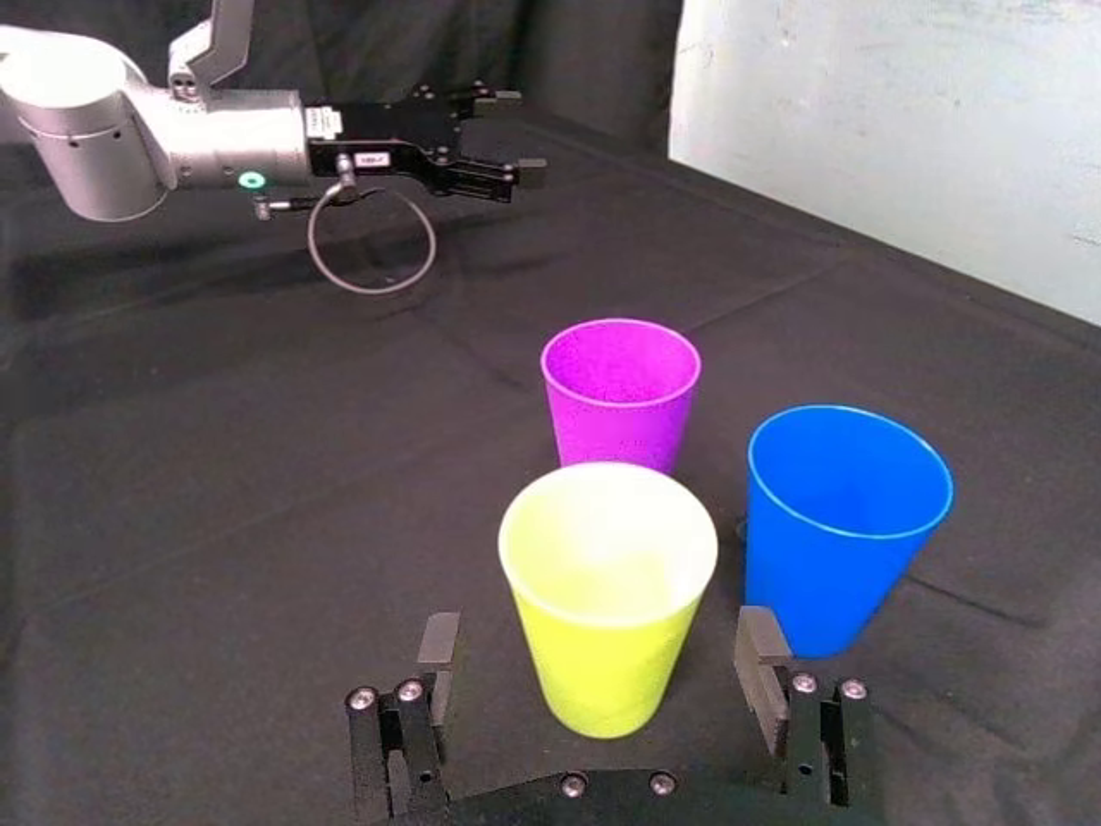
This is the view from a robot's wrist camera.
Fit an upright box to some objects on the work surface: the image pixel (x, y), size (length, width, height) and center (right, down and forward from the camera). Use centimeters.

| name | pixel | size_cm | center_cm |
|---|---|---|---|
| yellow cup | [608, 568] | [6.1, 6.0, 8.4] | [1.7, 6.9, 22.3] |

